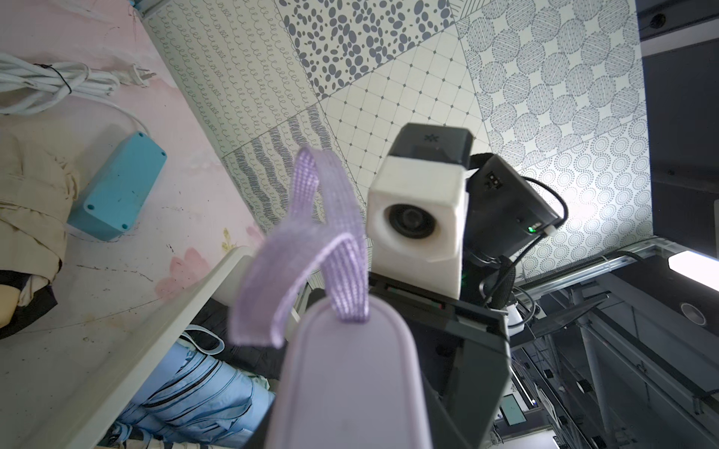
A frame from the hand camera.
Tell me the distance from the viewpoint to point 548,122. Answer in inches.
23.5 in

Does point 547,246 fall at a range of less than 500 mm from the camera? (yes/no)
No

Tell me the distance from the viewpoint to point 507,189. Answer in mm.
162 mm

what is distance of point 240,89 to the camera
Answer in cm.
61.8 cm

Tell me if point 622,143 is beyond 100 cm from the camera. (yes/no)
No

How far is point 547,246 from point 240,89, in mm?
898 mm

